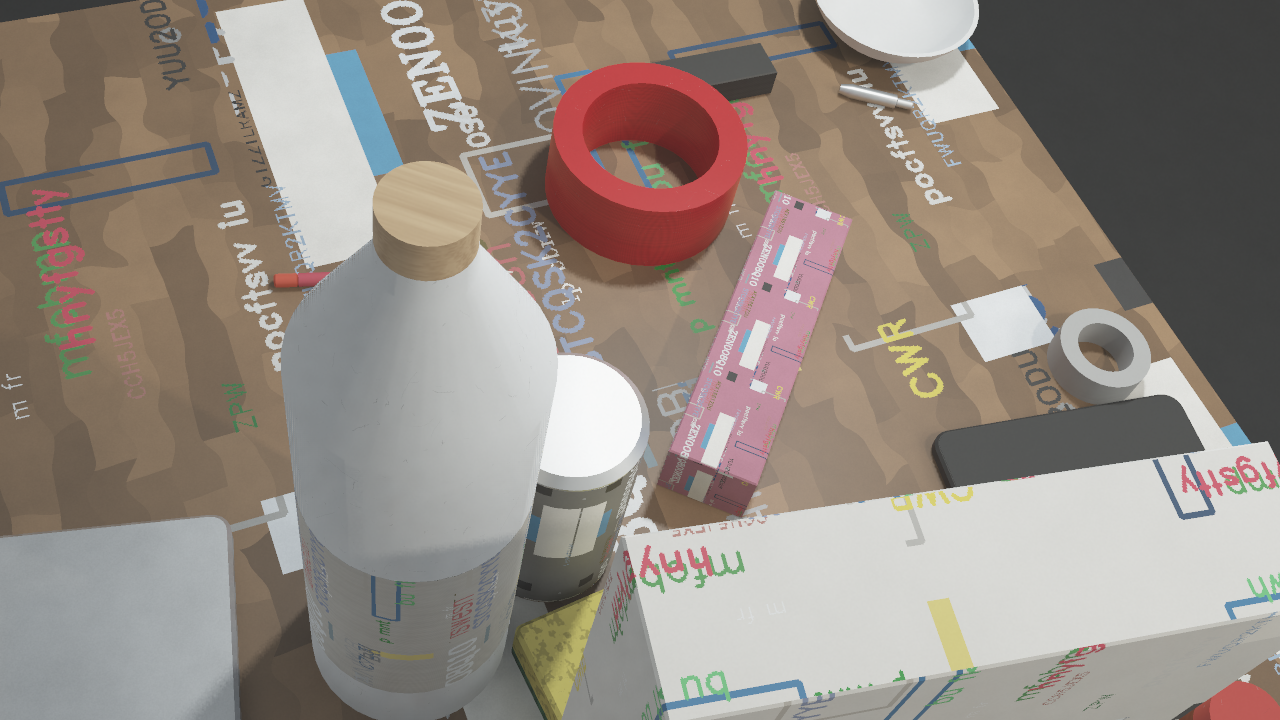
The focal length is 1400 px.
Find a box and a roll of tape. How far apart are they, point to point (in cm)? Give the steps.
Box: at (755, 356), depth ≈ 70.9 cm
Roll of tape: at (657, 120), depth ≈ 80.8 cm
Difference across the image ≈ 14.5 cm
Depth difference = 80.8 - 70.9 = 9.9 cm
Straight-line distance = √(difference across the image² + depth difference²) = √(14.5² + 9.9²) = 17.6 cm
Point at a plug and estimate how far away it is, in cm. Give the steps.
Position in the image: (874, 96)
Opposite edges: (839, 88), (912, 105)
Size in the image = √((912 - 839)² + (105 - 88)²) = 75 px
Actual size ≈ 4.7 cm
Distance from the camera = focal length · actual size / size in the image = 1400 · 4.7 / 75 = 87.7 cm
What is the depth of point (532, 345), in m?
0.435
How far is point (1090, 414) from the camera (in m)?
0.756
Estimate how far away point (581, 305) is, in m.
0.754
